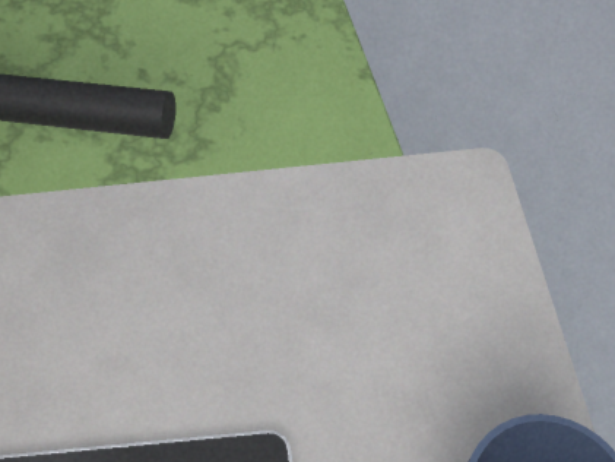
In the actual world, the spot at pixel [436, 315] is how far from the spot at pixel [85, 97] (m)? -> Measured in 3D, the distance from the spot at pixel [436, 315] to the spot at pixel [85, 97] is 0.224 meters.
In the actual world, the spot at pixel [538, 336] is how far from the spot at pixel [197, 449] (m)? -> Measured in 3D, the distance from the spot at pixel [538, 336] to the spot at pixel [197, 449] is 0.195 meters.
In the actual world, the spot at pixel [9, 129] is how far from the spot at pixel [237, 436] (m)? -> Measured in 3D, the distance from the spot at pixel [9, 129] to the spot at pixel [237, 436] is 0.223 meters.
